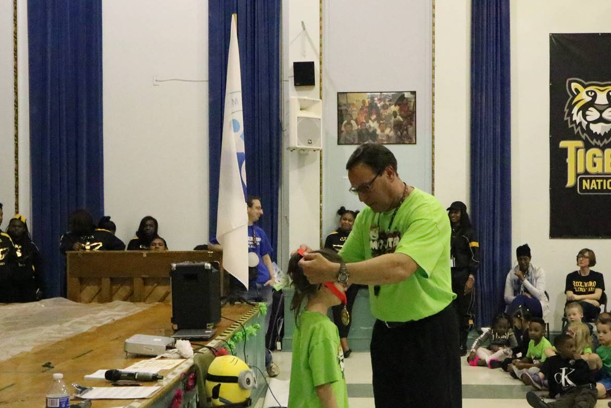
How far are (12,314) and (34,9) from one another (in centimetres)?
471

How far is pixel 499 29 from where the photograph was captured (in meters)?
8.56

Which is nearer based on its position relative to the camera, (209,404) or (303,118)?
(209,404)

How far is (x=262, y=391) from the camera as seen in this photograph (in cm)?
565

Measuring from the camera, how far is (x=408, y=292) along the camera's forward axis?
2766 millimetres

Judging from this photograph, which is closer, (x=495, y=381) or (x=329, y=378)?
(x=329, y=378)

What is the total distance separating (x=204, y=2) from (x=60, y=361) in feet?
20.5

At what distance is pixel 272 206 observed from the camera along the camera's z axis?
8.57 metres

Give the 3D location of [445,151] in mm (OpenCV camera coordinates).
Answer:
(1511, -558, 8468)

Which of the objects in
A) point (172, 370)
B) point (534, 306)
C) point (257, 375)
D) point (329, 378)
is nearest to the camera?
point (329, 378)

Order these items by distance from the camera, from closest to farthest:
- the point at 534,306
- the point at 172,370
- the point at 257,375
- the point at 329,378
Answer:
the point at 329,378, the point at 172,370, the point at 257,375, the point at 534,306

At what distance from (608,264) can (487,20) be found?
9.71 ft

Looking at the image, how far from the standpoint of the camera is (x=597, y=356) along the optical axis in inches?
227

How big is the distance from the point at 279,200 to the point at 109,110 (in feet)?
7.07

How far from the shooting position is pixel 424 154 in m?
8.56

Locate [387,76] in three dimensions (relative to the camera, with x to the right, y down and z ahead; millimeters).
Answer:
(900, -1374, 8628)

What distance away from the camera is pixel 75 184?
8.83 metres

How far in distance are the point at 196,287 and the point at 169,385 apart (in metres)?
1.21

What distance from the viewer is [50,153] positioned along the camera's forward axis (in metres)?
8.86

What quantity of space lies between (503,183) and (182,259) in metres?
3.92

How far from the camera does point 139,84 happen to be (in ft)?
29.5

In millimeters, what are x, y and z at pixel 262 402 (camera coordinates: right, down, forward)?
(-305, 1407, 5556)

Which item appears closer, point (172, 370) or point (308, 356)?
point (308, 356)
